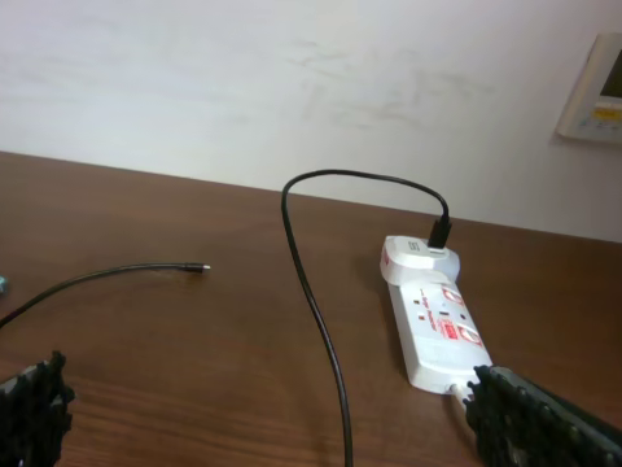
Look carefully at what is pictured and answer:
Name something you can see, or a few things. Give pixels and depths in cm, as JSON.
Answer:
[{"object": "socket", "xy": [438, 323], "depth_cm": 36.7}]

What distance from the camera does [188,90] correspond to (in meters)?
0.563

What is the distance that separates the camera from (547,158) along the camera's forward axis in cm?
60.2

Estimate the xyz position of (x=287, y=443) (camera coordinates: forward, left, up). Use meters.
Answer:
(0.271, 0.016, -0.135)

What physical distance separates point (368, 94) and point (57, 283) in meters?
0.433

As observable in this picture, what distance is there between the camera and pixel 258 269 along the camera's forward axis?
17.38 inches

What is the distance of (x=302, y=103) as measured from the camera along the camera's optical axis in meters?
0.571

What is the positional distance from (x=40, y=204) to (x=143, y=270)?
19.8 centimetres

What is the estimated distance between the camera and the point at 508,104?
570mm

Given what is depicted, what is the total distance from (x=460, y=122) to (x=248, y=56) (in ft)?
0.969

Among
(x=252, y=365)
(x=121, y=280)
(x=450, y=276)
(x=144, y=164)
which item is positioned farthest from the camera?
(x=144, y=164)

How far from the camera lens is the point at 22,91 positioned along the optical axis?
0.564 m

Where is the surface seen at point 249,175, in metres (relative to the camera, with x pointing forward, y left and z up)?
(0.620, 0.092, 0.086)

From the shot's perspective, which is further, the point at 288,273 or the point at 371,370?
the point at 288,273

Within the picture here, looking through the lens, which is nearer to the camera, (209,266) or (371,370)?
(371,370)

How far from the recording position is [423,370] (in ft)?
1.072

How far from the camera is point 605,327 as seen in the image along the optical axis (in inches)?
17.98

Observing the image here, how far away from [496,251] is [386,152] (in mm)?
195
